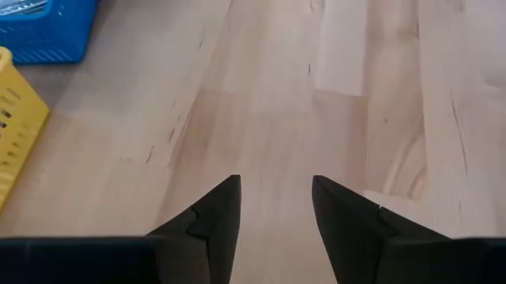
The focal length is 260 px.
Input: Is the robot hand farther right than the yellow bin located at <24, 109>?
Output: yep
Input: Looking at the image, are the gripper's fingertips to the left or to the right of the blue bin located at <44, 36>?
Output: right
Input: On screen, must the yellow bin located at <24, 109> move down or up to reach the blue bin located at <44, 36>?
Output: up
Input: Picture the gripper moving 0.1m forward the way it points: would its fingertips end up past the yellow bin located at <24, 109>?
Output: yep
